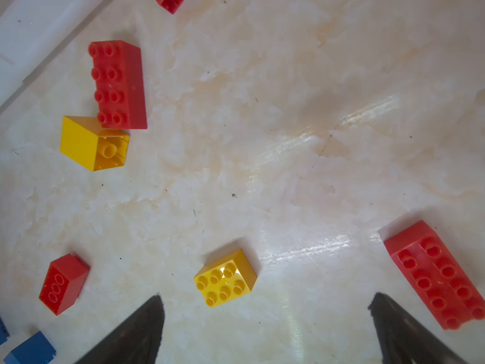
Order the yellow brick @ (225, 280) and the red block @ (428, 265) by distance to the camera: which is closest?

The red block is nearer the lens.

Check whether the width of the red block @ (428, 265) is under 2.3 inches.

Yes.

